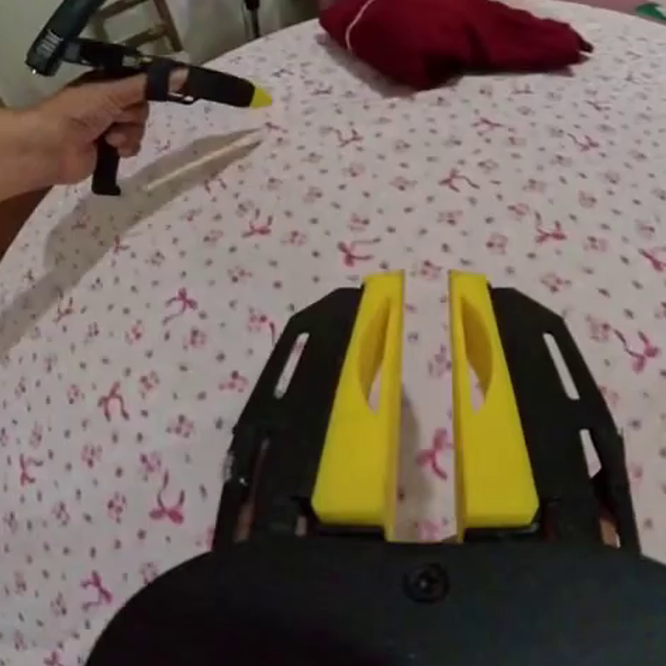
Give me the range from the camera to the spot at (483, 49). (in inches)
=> I'd estimate 14.3 in.
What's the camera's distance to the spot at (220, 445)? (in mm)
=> 254 mm from the camera.
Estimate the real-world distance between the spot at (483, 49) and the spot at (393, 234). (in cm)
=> Close to 28.8 cm.
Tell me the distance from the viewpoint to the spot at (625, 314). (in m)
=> I'd say 0.220 m.
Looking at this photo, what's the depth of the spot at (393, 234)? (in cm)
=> Roughly 29.7 cm from the viewpoint.
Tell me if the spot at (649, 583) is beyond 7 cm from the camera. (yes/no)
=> No
